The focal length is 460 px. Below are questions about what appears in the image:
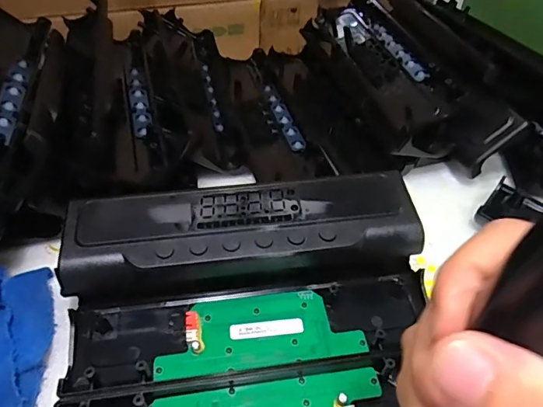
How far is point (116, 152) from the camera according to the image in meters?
0.44

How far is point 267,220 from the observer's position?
0.32 m

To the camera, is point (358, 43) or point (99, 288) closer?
point (99, 288)

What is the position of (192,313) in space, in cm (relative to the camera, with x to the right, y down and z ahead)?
(-5.4, 7.5, 31.3)

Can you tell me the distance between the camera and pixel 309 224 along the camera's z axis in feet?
1.04

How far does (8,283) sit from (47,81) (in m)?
0.17

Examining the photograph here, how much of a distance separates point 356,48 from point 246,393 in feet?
1.28

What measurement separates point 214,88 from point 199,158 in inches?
5.76

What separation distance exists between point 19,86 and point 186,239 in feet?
0.76

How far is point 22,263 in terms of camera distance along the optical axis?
0.36 m

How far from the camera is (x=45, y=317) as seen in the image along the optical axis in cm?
32.1

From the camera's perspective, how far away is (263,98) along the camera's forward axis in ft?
1.69

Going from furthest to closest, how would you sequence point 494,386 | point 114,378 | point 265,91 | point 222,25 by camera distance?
point 222,25 → point 265,91 → point 114,378 → point 494,386

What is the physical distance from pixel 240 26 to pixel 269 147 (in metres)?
0.70

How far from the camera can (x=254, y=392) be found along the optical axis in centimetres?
28.3

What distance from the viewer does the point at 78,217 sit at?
0.32 meters

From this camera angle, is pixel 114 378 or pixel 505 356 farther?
pixel 114 378

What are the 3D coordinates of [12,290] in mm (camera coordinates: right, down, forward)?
(-184, 61, 326)

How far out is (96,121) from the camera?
1.168 ft

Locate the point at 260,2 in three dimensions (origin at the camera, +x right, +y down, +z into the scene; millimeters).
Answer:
(-26, -461, 1054)

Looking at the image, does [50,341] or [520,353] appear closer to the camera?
[520,353]

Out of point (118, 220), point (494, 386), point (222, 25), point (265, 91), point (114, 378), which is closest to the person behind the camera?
point (494, 386)

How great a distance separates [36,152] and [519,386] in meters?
0.32
